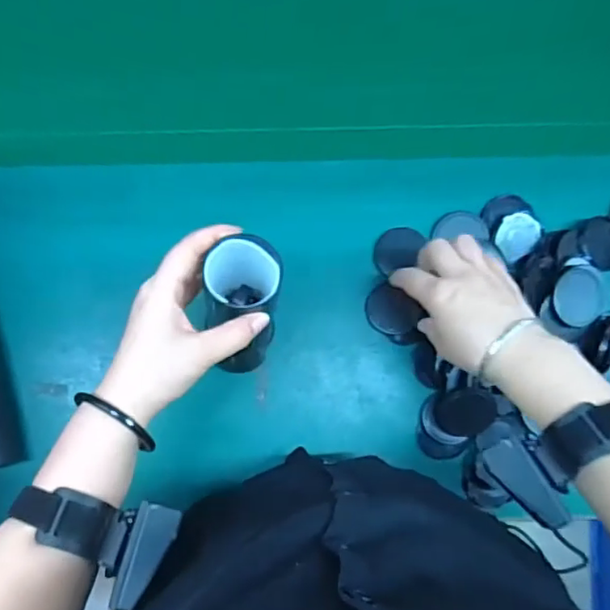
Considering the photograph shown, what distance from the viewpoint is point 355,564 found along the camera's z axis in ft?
0.834

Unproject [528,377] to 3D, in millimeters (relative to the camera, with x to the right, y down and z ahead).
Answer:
(152, 54, 411)

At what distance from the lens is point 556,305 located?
53.9 cm

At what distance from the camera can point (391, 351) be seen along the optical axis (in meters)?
0.572

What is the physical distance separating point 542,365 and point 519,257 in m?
0.201

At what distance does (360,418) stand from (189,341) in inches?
9.13

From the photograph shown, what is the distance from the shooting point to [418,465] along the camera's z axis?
55.6 cm

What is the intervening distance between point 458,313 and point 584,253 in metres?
0.184

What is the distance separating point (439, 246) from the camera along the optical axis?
500 millimetres

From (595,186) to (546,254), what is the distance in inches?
6.05

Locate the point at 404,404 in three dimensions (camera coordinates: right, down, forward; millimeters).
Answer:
(94, 100, 563)

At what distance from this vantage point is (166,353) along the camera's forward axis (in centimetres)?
37.5

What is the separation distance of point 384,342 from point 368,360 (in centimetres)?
2.4

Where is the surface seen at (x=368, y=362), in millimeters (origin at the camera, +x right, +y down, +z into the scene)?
(59, 61, 569)

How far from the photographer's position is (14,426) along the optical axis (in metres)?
0.513

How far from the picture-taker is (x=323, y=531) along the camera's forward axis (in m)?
0.287

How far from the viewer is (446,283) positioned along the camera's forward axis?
0.464 meters
